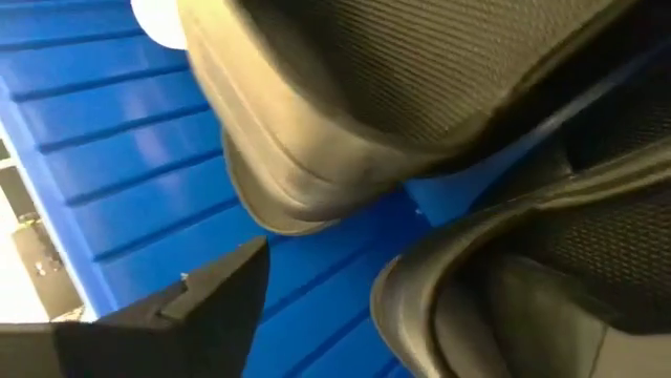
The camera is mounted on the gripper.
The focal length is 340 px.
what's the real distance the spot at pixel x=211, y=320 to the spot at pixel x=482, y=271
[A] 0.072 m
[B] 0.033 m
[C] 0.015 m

A

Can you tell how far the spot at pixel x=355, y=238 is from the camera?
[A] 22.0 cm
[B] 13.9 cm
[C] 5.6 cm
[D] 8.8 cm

A

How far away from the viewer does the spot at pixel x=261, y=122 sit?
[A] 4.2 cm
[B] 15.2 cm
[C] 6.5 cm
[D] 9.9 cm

D

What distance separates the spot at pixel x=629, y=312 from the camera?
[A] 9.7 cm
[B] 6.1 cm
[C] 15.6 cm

B

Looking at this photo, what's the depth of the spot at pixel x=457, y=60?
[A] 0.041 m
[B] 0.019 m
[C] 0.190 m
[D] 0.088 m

D

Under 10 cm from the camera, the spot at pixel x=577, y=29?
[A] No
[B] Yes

B

